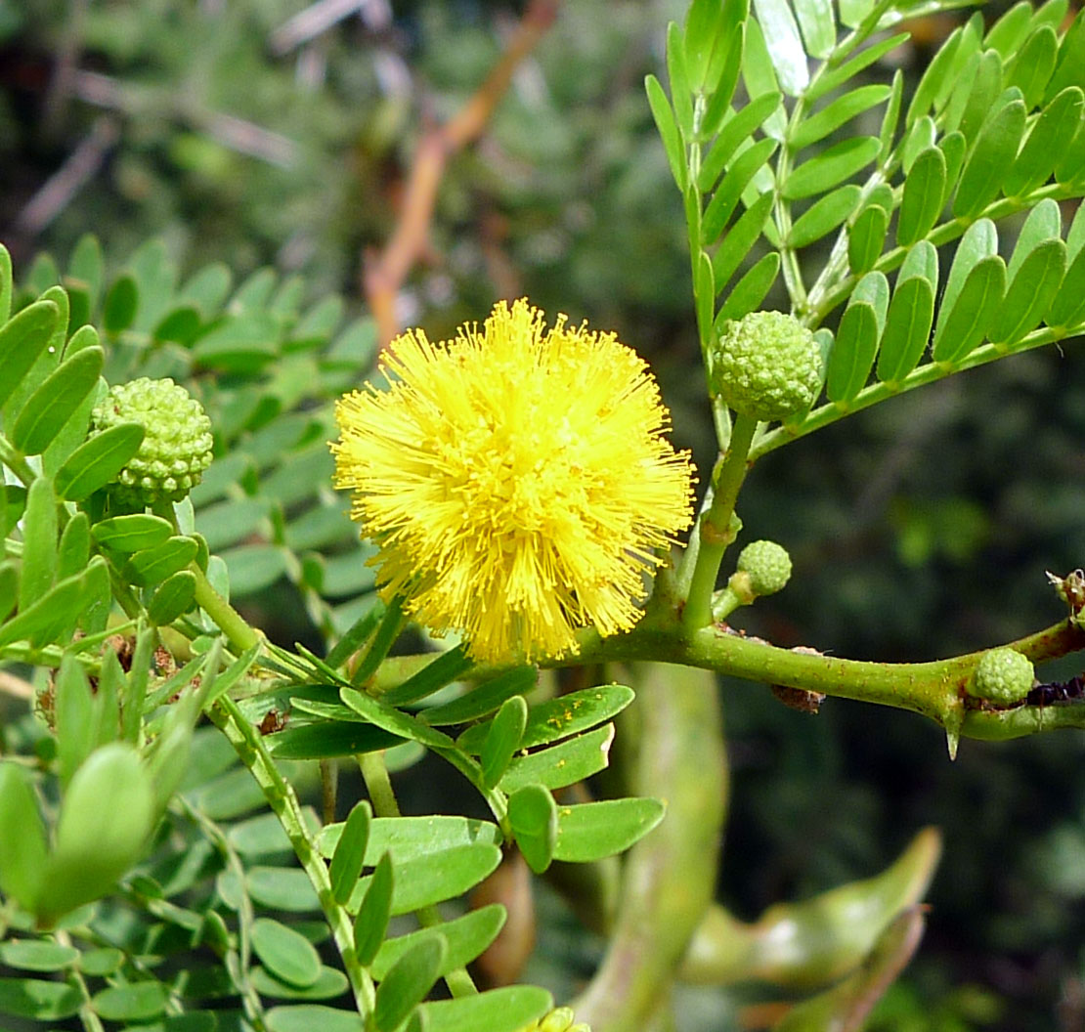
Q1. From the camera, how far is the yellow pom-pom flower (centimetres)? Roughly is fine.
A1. The yellow pom-pom flower sits about 10 cm away.

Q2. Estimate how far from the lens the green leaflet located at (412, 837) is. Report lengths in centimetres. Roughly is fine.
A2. Estimated at 9 cm.

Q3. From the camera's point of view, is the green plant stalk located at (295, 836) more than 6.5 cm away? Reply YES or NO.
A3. YES.

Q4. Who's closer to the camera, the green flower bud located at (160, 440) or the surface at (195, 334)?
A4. I'd say the green flower bud located at (160, 440).

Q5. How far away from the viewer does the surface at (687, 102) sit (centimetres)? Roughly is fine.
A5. Close to 11 cm.

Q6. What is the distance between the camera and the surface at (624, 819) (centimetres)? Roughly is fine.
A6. About 9 cm.

